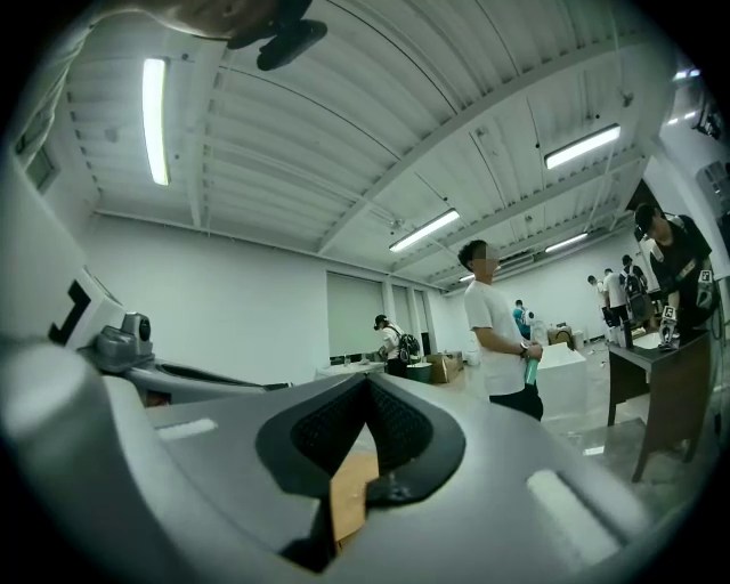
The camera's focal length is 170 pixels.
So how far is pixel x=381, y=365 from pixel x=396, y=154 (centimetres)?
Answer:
269 cm
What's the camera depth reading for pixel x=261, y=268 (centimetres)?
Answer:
222 cm
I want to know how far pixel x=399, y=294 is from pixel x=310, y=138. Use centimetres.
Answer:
366 cm
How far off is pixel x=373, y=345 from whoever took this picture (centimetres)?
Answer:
328 cm
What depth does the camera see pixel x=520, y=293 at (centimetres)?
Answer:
361 cm
